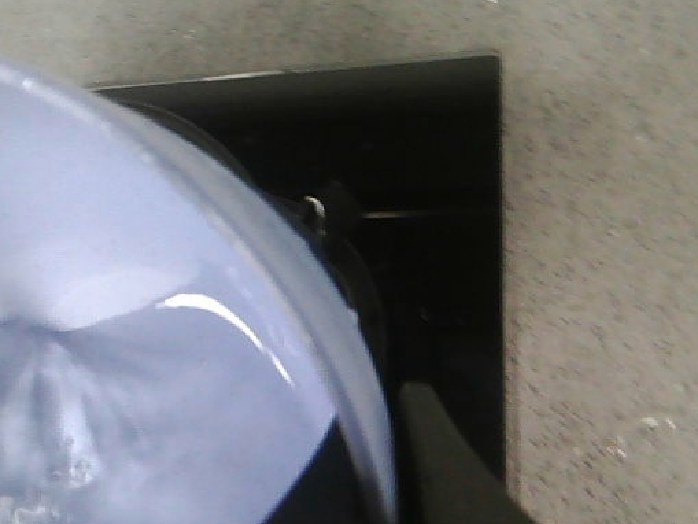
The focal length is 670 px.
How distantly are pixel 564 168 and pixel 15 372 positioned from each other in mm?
276

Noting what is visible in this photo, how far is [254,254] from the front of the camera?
0.352 ft

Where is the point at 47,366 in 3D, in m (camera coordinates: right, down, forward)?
(-0.076, 0.026, 0.176)

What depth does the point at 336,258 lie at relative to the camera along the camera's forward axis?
1.188 feet

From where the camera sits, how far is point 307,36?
1.383 feet

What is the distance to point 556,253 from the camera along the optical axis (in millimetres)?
341

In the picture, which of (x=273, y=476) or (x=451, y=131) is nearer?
(x=273, y=476)

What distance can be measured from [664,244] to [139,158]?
270 mm

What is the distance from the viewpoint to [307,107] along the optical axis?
40.5cm

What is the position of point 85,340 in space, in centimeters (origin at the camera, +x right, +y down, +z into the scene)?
(-6.5, 2.0, 17.3)

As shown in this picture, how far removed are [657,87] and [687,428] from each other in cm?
17.5

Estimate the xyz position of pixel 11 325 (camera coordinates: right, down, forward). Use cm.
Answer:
(-8.5, 1.6, 17.6)

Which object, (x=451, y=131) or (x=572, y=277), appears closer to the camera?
(x=572, y=277)

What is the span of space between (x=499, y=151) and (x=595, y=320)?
0.342 ft

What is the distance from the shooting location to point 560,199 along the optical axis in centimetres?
34.8

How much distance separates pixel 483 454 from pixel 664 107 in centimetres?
20.1

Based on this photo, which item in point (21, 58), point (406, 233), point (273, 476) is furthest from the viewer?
point (21, 58)

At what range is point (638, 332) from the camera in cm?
31.6

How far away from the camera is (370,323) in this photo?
13.92 inches

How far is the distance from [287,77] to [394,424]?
1.103 feet

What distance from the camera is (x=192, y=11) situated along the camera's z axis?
1.499 feet

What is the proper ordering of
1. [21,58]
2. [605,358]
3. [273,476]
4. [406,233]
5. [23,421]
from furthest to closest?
1. [21,58]
2. [406,233]
3. [605,358]
4. [23,421]
5. [273,476]

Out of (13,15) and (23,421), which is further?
(13,15)
